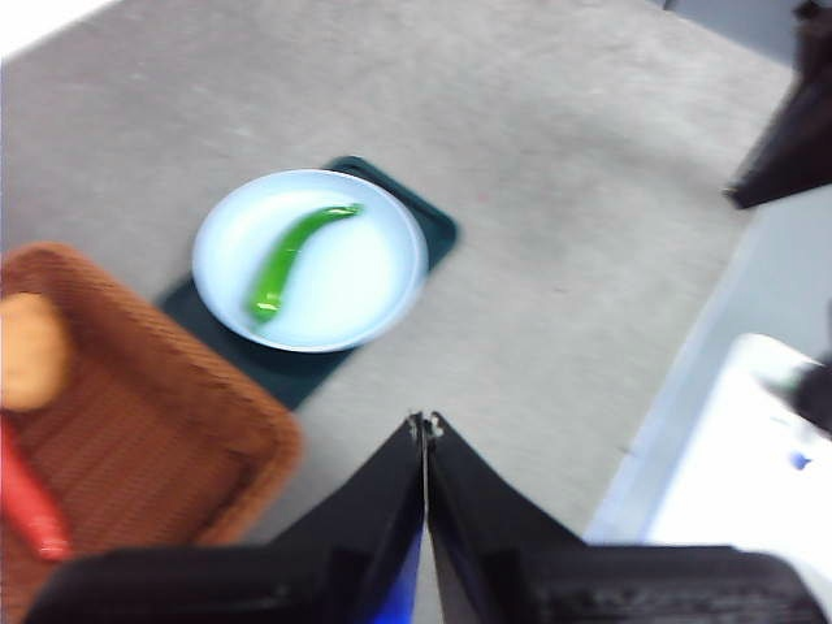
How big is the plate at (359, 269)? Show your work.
Actual span ≈ 21.7 cm
Edges: (193, 260), (425, 260)
Apparent span = 425 − 193 = 232 px
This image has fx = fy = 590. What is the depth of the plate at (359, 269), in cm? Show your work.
Depth = focal length × actual span ÷ apparent span = 590 × 21.7 ÷ 232 = 55.2 cm
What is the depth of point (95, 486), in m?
0.438
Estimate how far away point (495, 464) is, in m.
0.485
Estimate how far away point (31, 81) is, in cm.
66.1
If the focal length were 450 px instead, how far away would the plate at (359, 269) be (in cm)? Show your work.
Depth = focal length × actual span ÷ apparent span = 450 × 21.7 ÷ 232 = 42.1 cm
